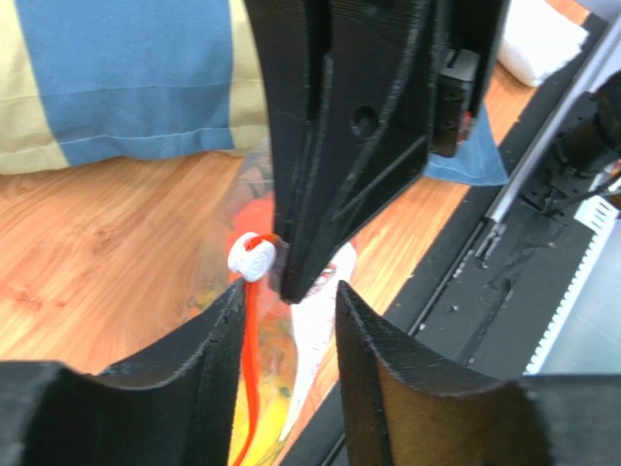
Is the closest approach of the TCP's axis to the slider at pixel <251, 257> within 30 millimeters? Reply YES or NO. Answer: YES
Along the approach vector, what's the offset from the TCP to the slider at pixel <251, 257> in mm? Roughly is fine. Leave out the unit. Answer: 6
